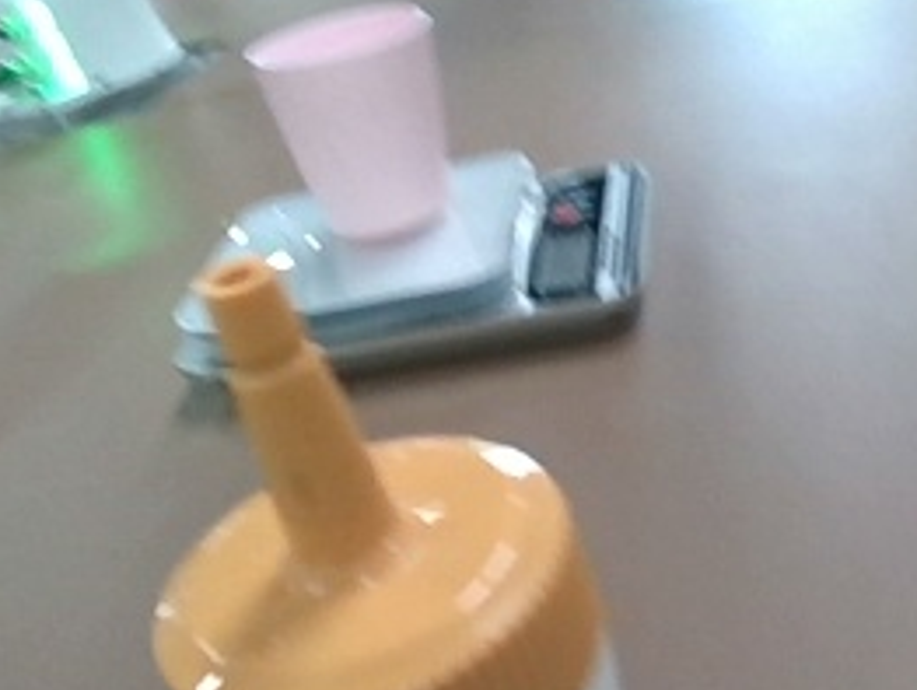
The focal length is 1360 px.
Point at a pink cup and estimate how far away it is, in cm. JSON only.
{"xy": [351, 82], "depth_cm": 54.5}
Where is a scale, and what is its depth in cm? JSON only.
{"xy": [530, 260], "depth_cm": 58.0}
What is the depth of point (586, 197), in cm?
63.0
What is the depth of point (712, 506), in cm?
44.1
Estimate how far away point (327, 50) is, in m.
0.594
